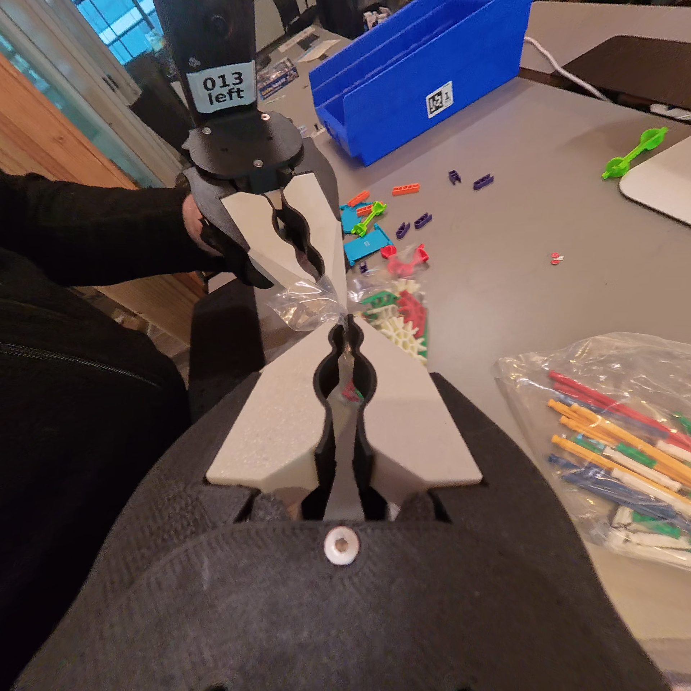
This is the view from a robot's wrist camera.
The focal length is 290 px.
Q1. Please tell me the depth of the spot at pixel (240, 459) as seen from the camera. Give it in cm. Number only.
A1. 6.8

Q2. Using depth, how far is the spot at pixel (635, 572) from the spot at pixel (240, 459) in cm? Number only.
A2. 22.5

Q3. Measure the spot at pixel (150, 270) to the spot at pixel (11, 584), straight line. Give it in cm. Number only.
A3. 28.1

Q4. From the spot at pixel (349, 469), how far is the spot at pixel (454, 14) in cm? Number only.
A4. 76.1

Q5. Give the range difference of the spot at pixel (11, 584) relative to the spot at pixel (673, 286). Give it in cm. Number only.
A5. -6.4

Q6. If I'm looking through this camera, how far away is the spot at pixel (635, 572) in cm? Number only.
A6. 15.8

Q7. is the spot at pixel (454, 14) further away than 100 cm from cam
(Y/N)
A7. N

